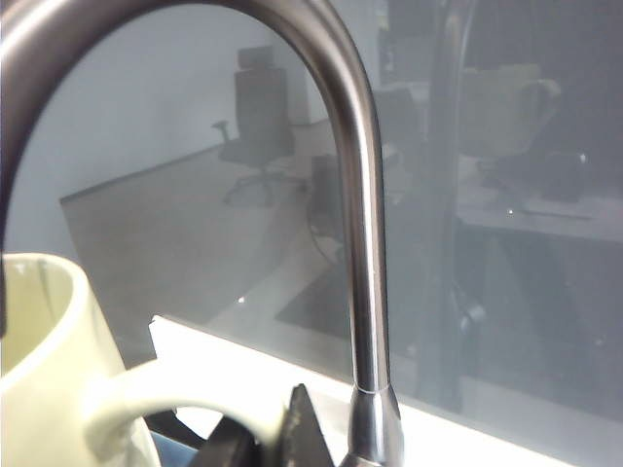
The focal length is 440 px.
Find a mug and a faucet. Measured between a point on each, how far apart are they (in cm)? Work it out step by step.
Mug: at (507, 102), depth ≈ 25.0 cm
Faucet: at (49, 34), depth ≈ 10.3 cm
Gap across the image ≈ 17.1 cm
Depth gap = 25.0 − 10.3 = 14.7 cm
Straight-line distance = √(gap across the image² + depth gap²) = √(17.1² + 14.7²) = 22.5 cm
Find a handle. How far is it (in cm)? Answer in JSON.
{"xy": [157, 386], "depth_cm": 8.3}
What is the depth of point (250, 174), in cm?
37.1
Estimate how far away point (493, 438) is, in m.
0.347
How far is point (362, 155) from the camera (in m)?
0.222
